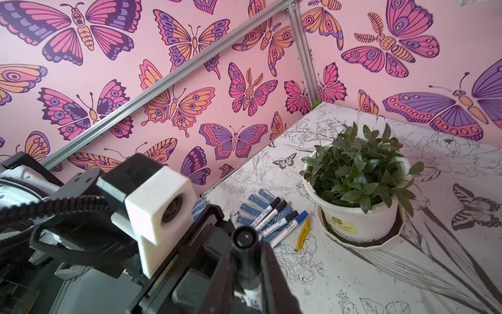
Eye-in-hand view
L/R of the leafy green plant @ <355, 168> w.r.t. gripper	right
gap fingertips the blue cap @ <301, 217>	380 millimeters
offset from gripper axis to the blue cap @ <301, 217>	140 millimeters to the right; 241 millimeters down
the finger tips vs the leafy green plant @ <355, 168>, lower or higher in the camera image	lower
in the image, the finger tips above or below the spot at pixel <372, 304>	above
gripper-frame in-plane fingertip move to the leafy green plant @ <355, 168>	163 millimeters to the right; 47 millimeters down
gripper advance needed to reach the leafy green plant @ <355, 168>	157 millimeters
